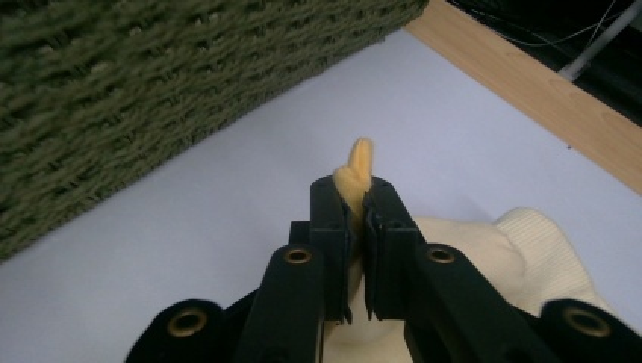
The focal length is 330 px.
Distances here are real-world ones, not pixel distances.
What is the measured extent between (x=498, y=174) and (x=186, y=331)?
0.188 m

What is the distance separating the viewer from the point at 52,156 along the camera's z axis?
11.7 centimetres

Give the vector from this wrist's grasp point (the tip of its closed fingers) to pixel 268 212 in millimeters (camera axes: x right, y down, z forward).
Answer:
(-34, 9, 48)

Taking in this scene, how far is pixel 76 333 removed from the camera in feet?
0.412

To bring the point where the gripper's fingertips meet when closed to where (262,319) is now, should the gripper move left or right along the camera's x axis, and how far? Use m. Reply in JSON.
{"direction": "left", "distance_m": 0.018}

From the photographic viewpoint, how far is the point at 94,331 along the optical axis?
12.7 centimetres

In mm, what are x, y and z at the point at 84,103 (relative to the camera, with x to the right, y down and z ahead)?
(-81, -27, 112)

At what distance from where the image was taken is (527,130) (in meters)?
0.211

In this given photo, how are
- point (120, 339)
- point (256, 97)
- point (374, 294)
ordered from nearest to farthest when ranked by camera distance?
point (374, 294) → point (120, 339) → point (256, 97)

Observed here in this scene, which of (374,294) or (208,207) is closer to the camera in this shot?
(374,294)

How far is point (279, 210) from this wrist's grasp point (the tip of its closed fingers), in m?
0.058

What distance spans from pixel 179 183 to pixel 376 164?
10.3cm

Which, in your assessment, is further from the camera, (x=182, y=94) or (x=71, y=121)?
(x=182, y=94)

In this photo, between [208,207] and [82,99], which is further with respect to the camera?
[208,207]

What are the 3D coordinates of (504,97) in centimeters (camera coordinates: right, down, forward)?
(14.4, -6.5, 25.5)

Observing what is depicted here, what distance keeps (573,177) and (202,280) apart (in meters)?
0.216

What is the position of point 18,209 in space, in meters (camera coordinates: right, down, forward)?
(-0.112, 0.010, 0.122)

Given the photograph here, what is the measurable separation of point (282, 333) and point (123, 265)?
0.119 metres

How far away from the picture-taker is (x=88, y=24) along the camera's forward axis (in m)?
0.096

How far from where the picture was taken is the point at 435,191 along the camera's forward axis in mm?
180

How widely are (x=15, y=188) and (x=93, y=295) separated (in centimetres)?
5.0

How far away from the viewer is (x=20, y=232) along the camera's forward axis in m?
0.129

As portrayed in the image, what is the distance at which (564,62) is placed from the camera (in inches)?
52.51

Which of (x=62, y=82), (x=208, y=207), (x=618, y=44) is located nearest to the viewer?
(x=62, y=82)

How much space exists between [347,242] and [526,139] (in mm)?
183

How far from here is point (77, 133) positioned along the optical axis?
0.389 feet

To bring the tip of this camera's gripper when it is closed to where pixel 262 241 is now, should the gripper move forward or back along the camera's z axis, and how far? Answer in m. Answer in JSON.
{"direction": "forward", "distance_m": 0.041}
